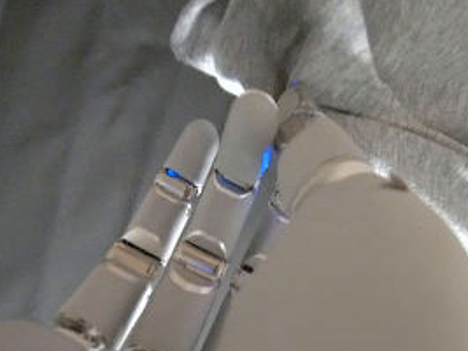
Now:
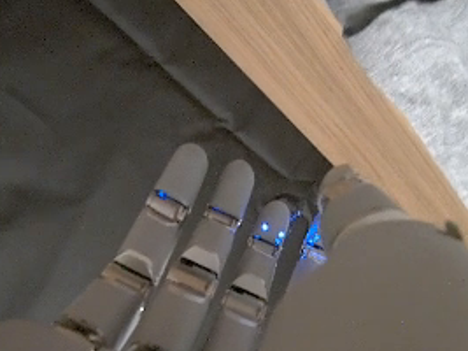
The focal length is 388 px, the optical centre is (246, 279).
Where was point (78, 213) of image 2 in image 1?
[180, 60]
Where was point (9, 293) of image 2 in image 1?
[146, 122]
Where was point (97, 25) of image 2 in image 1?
out of view
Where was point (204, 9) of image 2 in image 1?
out of view
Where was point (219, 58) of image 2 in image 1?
out of view
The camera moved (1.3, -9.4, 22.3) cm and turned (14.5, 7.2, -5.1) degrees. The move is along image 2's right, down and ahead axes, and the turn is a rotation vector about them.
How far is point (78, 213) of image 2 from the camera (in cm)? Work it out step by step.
Match in image 1: (180, 60)
Lens distortion: small, but non-square pixels can throw off triangulation
Depth by eye ~ 36.2 cm
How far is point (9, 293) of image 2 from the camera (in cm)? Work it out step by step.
Match in image 1: (146, 122)
Lens distortion: small, but non-square pixels can throw off triangulation
Depth by eye ~ 36.0 cm
